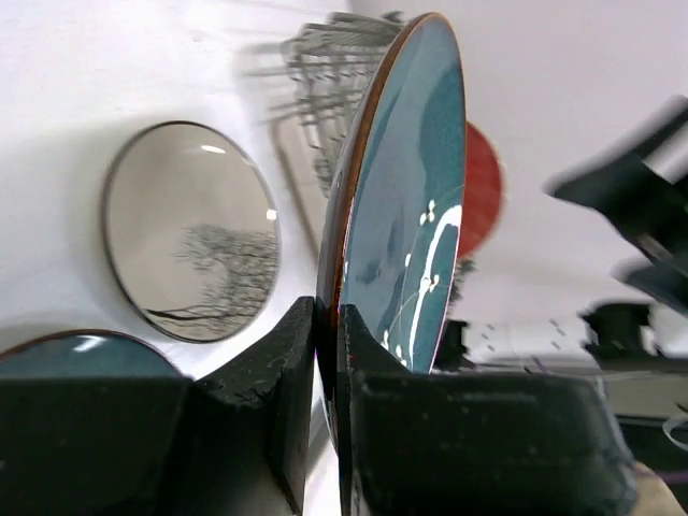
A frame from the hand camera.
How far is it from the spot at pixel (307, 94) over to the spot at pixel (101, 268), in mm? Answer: Roughly 329 mm.
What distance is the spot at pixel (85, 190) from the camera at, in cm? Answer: Roughly 33.0 cm.
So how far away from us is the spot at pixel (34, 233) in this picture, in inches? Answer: Roughly 11.7 in.
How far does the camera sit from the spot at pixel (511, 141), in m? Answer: Roughly 0.856 m.
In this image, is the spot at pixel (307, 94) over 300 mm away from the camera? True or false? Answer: True.
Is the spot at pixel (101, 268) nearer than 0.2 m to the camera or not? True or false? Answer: False.
